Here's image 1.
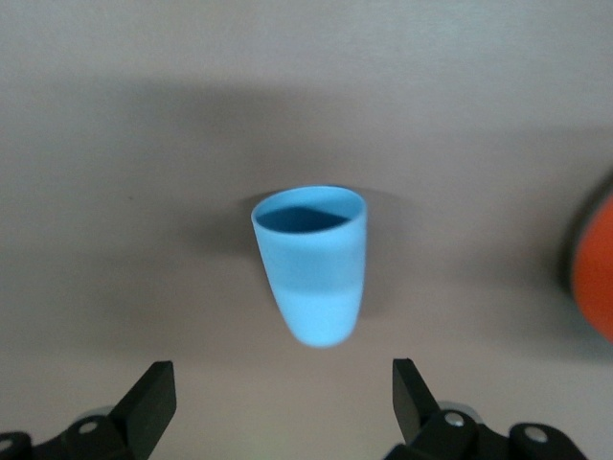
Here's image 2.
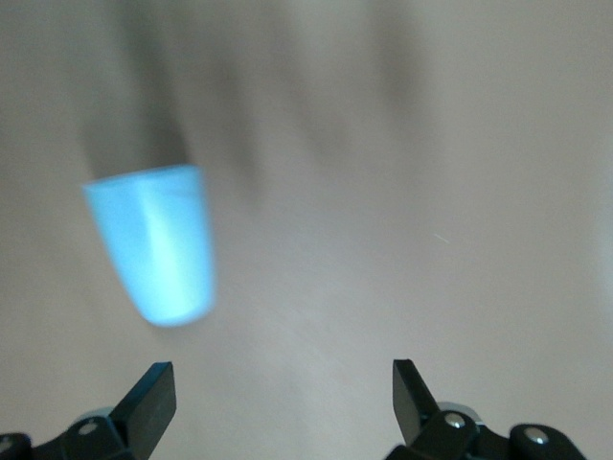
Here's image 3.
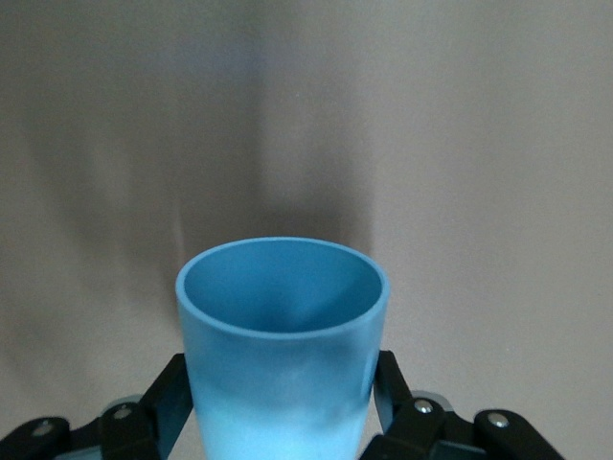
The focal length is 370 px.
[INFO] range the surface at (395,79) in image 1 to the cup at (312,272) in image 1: 5.5 inches
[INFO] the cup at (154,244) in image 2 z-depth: 9.9 inches
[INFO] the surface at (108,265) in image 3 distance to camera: 6.9 inches
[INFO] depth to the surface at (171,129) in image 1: 10.5 inches
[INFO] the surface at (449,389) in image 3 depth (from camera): 8.1 inches
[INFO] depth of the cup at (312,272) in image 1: 10.0 inches
